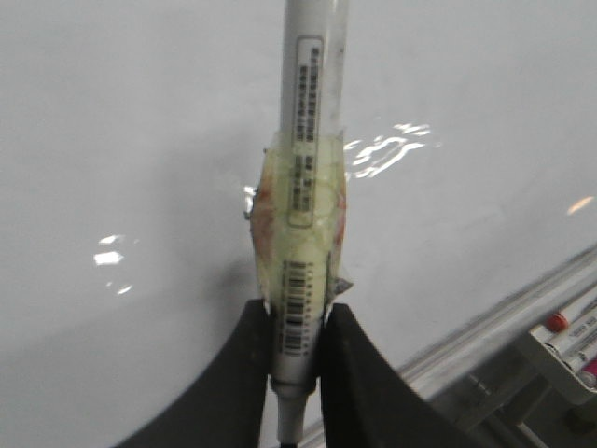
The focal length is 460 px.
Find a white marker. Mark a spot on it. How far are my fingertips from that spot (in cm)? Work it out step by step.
Where the fingertips would meet: pixel (297, 336), depth ≈ 11.6 cm
White marker: pixel (297, 215), depth ≈ 8.8 cm
Ahead = object depth − fingertip depth = 8.8 − 11.6 = -2.8 cm
Right of the fingertips ≈ 0.0 cm
Down from the fingertips ≈ -3.1 cm
Straight-line distance = √(ahead² + right² + down²) = √((-2.8)² + 0.0² + (-3.1)²) = 4.2 cm
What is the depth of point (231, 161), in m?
0.157
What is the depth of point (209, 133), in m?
0.154
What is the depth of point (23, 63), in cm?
13.0
